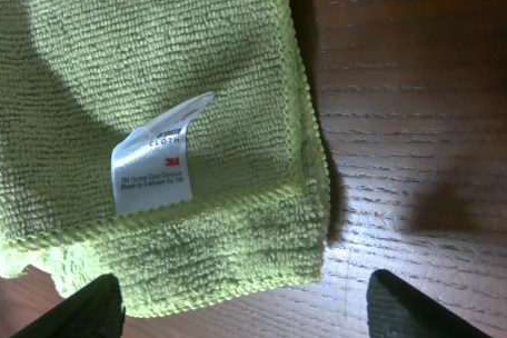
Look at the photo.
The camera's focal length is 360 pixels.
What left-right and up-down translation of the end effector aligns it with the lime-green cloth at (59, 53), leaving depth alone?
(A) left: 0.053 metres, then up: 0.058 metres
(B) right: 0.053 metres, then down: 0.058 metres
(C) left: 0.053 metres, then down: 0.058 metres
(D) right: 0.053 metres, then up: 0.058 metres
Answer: (A) left: 0.053 metres, then up: 0.058 metres
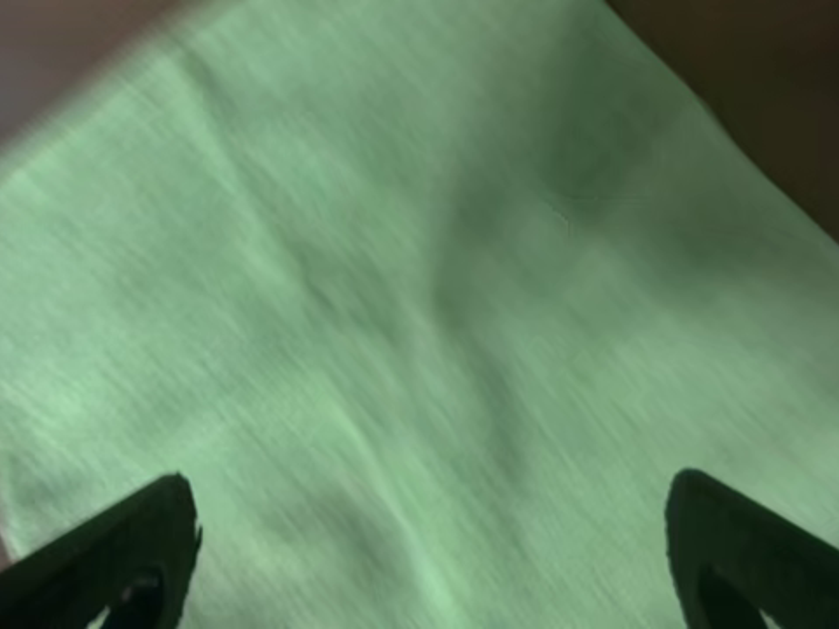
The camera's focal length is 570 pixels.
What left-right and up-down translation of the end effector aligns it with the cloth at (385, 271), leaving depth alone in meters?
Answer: left: 0.012 metres, then up: 0.006 metres
